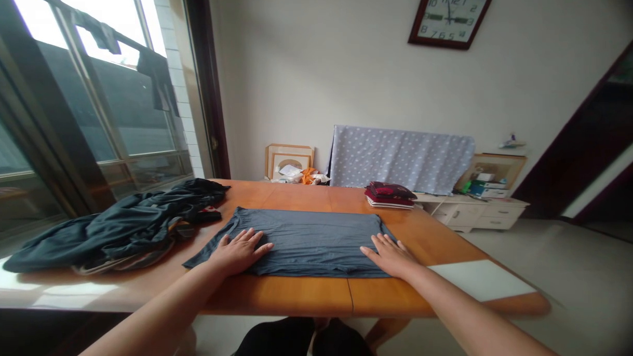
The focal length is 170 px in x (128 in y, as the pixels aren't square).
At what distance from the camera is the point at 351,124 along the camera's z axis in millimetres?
1398

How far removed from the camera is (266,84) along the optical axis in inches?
53.11

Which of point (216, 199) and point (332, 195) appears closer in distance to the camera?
point (216, 199)

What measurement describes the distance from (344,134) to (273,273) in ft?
4.488

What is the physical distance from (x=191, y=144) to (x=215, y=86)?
2.073ft

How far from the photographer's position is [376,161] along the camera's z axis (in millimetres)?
1545

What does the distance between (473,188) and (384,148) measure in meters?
1.355

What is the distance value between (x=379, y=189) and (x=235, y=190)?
72.7cm

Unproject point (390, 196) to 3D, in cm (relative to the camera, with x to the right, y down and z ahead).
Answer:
(32.6, 10.8, 71.7)

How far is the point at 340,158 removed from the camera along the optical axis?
1493mm

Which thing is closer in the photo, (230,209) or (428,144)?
(230,209)

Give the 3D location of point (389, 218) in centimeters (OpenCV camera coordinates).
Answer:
(30.5, 22.5, 67.8)

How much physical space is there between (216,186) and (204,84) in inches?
43.36

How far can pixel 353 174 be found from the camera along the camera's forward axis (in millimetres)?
1608

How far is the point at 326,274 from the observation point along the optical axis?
0.366m

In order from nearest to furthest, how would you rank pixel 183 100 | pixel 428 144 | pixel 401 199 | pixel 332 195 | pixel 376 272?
pixel 376 272
pixel 401 199
pixel 332 195
pixel 183 100
pixel 428 144

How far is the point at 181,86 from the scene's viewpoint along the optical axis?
49.30 inches

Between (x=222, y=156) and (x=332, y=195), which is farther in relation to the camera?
(x=222, y=156)

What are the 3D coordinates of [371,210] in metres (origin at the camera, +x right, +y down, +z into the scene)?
(0.255, 0.199, 0.751)

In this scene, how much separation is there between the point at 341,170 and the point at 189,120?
1.361m

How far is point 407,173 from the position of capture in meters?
1.620

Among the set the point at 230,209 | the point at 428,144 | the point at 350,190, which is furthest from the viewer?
the point at 428,144

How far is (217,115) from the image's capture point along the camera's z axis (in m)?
1.332
